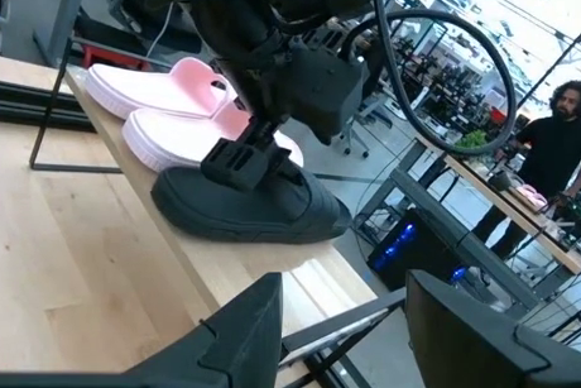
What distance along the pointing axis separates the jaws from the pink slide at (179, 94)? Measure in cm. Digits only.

40.9

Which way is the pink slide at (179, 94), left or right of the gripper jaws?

left

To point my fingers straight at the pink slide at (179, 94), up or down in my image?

up

